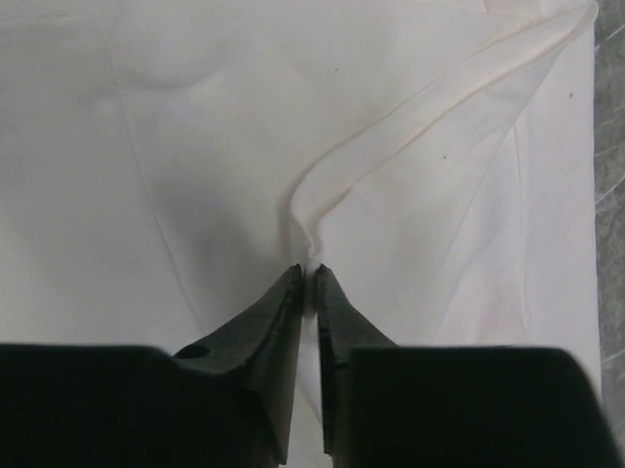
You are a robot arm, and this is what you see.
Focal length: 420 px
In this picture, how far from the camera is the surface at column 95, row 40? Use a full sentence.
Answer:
The surface at column 95, row 40 appears at a camera distance of 5 in.
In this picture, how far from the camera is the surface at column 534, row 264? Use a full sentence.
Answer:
The surface at column 534, row 264 appears at a camera distance of 10 in.
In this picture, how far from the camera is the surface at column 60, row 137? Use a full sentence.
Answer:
The surface at column 60, row 137 appears at a camera distance of 5 in.
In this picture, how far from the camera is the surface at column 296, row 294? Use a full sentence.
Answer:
The surface at column 296, row 294 appears at a camera distance of 5 in.
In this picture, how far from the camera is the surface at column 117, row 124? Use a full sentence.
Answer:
The surface at column 117, row 124 appears at a camera distance of 5 in.
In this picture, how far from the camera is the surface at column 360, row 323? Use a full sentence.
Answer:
The surface at column 360, row 323 appears at a camera distance of 4 in.
